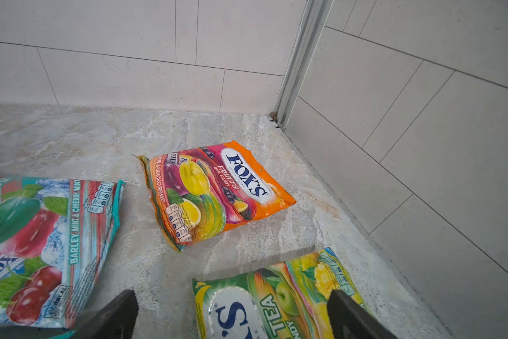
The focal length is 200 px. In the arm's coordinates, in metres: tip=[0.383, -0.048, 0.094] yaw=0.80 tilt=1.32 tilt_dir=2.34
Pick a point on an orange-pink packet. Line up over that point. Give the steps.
Orange-pink packet: at (218, 192)
Where the gripper would land: (215, 337)
Gap right in the picture ≈ -0.005 m
Gap up in the picture ≈ 0.122 m
Picture right, in the arm's axes = (cos(yaw), sin(yaw)) = (cos(0.80), sin(0.80)) = (0.697, 0.717)
Picture up, in the arm's axes = (-sin(yaw), cos(yaw)) = (-0.717, 0.697)
Move = gap right × picture right + gap up × picture up = -0.005 × (0.697, 0.717) + 0.122 × (-0.717, 0.697) = (-0.091, 0.081) m
New position = tip + move = (0.383, -0.048) + (-0.091, 0.081) = (0.292, 0.033) m
Length of the move = √((-0.091)² + 0.081²) = 0.122 m
Lined up already (within 0.02 m)? 0.122 ≥ 0.02, so no
